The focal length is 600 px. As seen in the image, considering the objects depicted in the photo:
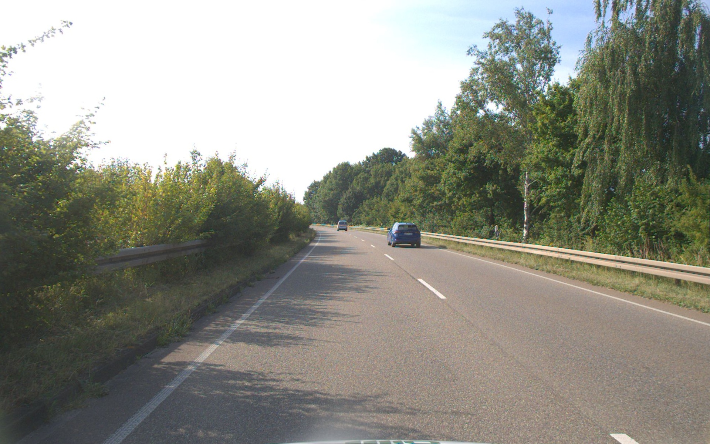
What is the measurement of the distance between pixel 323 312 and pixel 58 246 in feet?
16.7

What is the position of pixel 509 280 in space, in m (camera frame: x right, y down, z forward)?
(3.94, 1.57, 15.78)

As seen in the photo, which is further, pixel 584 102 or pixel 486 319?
pixel 584 102

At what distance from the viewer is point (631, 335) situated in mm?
8337

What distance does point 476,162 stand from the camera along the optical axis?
124 feet

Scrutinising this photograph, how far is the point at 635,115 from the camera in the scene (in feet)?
69.1

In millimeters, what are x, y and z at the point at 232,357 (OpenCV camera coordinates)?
(-1446, 1494, 6730)

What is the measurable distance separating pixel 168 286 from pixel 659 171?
1739cm

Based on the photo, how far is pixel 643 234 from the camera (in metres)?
19.6

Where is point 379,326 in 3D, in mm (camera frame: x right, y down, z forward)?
(269, 1514, 8804)

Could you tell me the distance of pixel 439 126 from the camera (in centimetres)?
5834

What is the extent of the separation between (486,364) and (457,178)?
32.0 meters

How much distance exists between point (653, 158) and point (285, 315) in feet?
55.7

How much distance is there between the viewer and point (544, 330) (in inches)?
336

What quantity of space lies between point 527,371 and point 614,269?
33.5 ft

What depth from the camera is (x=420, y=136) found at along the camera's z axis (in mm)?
58703

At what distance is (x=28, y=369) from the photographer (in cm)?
509

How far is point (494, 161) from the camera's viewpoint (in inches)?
1360

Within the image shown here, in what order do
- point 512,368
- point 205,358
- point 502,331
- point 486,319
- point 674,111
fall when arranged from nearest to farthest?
point 512,368 → point 205,358 → point 502,331 → point 486,319 → point 674,111

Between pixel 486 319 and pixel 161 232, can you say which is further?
pixel 161 232

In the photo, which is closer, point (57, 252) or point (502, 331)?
point (57, 252)

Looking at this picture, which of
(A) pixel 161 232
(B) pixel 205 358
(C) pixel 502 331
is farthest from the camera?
(A) pixel 161 232

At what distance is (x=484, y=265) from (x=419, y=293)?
8.98 m
